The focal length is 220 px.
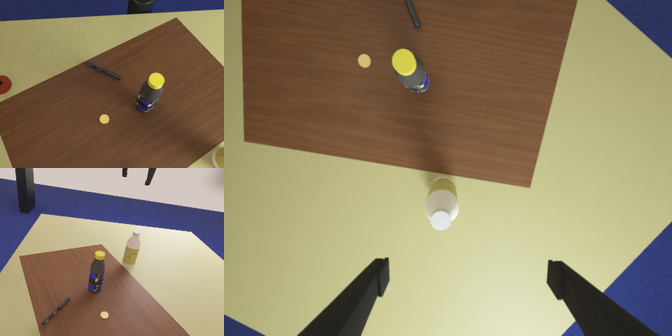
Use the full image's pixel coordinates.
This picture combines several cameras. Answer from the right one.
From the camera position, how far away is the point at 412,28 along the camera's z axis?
413mm

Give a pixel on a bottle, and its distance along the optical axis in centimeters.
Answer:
[441, 202], 34.4 centimeters

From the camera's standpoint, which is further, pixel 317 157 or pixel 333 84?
pixel 317 157

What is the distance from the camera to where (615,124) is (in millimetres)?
450

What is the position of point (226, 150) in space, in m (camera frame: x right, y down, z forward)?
(-0.464, -0.037, 0.458)

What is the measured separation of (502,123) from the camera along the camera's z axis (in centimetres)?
44.8

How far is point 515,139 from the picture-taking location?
1.493 feet

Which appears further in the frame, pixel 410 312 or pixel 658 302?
pixel 658 302

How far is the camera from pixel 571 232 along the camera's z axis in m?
0.50

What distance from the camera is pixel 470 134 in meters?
0.45

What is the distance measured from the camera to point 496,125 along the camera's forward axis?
44.9 cm

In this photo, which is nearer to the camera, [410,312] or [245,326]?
[410,312]

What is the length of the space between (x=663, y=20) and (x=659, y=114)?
1.05 meters

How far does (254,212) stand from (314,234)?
13.9 cm

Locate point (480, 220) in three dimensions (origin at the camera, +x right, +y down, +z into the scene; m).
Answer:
(0.073, 0.118, 0.492)

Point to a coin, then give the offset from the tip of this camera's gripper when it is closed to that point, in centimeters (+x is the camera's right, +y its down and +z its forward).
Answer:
[364, 60], offset (-17.3, -26.8, 29.1)

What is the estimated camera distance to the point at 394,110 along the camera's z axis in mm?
443

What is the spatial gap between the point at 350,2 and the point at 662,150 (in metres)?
0.69

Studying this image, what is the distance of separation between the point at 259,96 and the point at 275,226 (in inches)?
10.99
